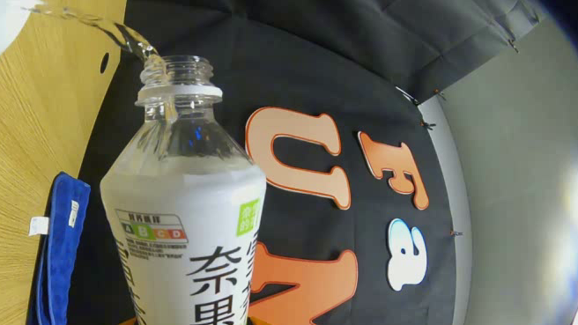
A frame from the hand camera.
Input: Where along the depth axis is the folded blue cloth at pixel (55, 260), counting from the camera?
Output: 29.2cm.
Input: Where along the depth axis is pixel (294, 192), counting from the camera?
Output: 62.0cm.
Input: Where along the depth axis is pixel (394, 251), counting from the camera?
Output: 75.0cm.
Input: Where along the depth axis is pixel (343, 202), counting from the camera?
Output: 68.7cm.
